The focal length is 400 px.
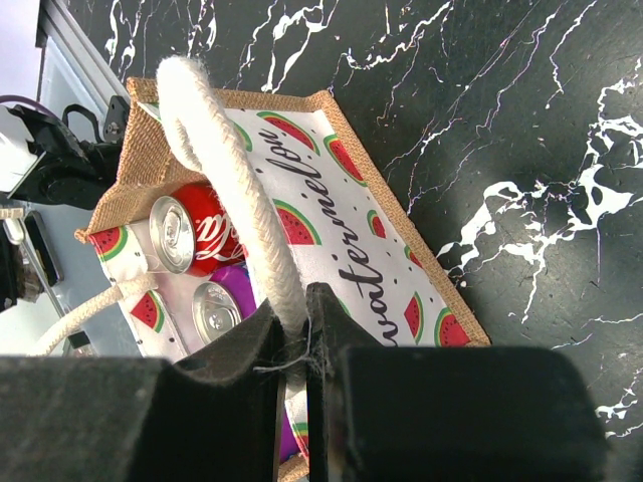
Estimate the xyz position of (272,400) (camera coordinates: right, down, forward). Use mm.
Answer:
(-13, 41, 104)

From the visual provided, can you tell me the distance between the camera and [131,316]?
0.267 meters

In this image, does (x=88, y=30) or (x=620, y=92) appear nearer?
(x=620, y=92)

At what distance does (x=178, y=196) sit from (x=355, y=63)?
156 mm

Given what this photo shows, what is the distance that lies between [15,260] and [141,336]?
1.338m

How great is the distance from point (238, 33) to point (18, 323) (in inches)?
57.58

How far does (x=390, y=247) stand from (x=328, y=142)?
92mm

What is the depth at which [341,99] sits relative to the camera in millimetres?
298

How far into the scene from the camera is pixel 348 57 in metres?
0.286

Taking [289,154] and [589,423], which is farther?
[289,154]

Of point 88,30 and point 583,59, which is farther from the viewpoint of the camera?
point 88,30

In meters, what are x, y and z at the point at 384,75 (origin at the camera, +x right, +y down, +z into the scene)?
(0.043, -0.117, 0.273)

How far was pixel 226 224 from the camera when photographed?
0.860ft

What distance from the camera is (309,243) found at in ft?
0.637

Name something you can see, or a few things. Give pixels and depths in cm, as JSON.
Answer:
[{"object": "purple can", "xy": [216, 306], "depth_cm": 25.4}, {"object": "red cola can", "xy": [176, 233], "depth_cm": 26.0}]

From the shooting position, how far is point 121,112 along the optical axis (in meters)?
0.488

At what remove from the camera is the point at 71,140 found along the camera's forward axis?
0.389 metres

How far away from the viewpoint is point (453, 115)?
0.821 feet
